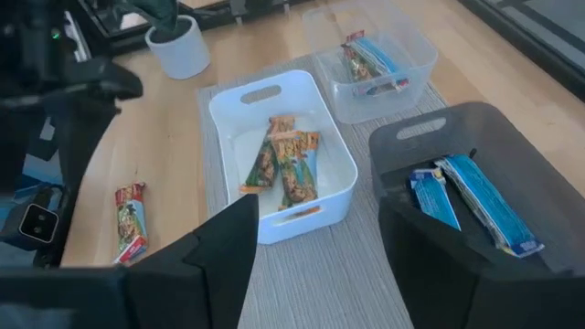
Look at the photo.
How far from the camera would you say the spot at pixel 489,125 is, in cm? Tell me briefly.
Answer:
The spot at pixel 489,125 sits 31.3 centimetres from the camera.
How much extra distance from the camera does the spot at pixel 494,233 have compared with the spot at pixel 6,68, in cm? Answer in a sentence.
Answer:
The depth of the spot at pixel 494,233 exceeds that of the spot at pixel 6,68 by 5.4 centimetres.
Find the distance between the spot at pixel 358,302 and the camera. [cm] Answer in a sentence.
Answer:
The spot at pixel 358,302 lies at roughly 29.4 centimetres from the camera.
Where along the depth axis is the spot at pixel 150,55, counting from the camera, in cm? Answer in a sentence.
Answer:
Seen from the camera, the spot at pixel 150,55 lies at a depth of 63.3 centimetres.
